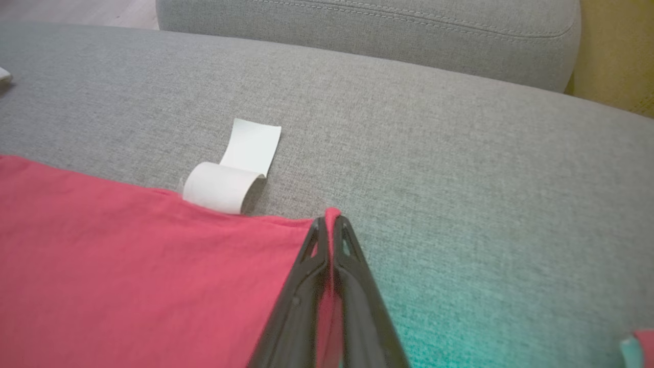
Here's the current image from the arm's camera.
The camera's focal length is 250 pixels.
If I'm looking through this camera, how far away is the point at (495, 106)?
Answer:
about 15 cm
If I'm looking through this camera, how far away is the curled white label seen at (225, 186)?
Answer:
about 11 cm
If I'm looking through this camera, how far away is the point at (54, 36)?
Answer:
about 21 cm
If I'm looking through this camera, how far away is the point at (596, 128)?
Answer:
about 15 cm
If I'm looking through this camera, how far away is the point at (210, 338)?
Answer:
about 9 cm
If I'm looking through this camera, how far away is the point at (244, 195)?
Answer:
about 12 cm
